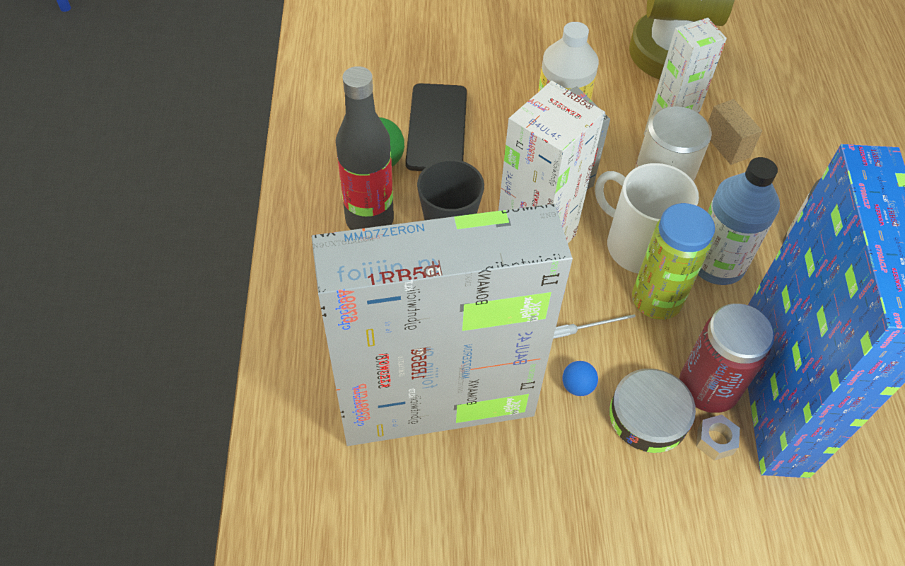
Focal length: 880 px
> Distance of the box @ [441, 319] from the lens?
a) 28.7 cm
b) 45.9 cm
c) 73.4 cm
c
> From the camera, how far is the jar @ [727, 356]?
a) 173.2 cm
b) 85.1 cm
b
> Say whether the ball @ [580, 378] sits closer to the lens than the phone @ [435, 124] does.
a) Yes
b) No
a
